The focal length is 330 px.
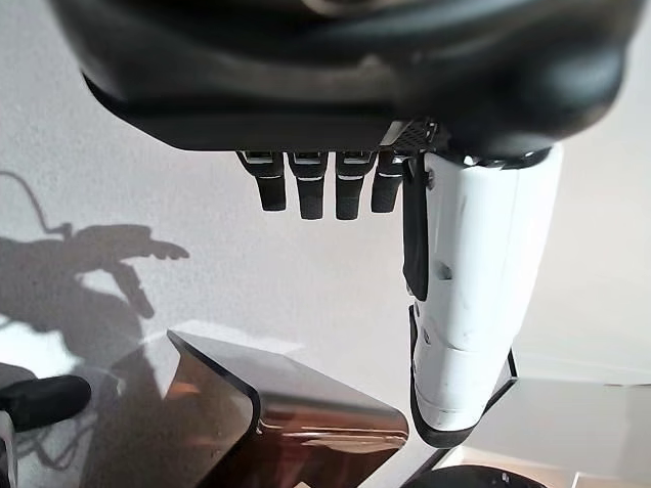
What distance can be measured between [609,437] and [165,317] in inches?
50.28

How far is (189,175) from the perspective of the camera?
0.727 m

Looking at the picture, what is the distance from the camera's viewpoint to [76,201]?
23.12 inches

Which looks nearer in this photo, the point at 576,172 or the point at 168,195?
the point at 168,195

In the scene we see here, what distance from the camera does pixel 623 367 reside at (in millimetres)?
1297

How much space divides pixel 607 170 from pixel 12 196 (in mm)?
1784

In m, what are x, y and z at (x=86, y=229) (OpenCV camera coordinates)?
(-0.424, -0.026, 0.590)

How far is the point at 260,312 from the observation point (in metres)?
0.775

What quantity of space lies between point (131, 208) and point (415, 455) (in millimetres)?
1043

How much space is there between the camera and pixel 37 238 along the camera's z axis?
1.789 feet

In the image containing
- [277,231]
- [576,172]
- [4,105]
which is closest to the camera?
[4,105]

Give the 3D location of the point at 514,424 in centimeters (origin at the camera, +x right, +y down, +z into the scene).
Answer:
(69.0, 65.8, 118.5)

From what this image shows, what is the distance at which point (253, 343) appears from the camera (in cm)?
74.7

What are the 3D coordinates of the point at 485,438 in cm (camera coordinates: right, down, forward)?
(56.3, 68.3, 114.3)

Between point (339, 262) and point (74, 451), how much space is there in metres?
0.685

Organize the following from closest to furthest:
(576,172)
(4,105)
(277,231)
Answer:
(4,105)
(277,231)
(576,172)

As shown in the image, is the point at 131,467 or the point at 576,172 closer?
the point at 131,467

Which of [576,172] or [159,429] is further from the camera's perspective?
[576,172]

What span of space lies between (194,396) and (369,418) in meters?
0.380

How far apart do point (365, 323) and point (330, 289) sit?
0.174 metres

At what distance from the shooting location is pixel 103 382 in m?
0.569

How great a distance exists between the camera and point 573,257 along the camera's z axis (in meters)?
1.413

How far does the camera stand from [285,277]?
2.745 feet
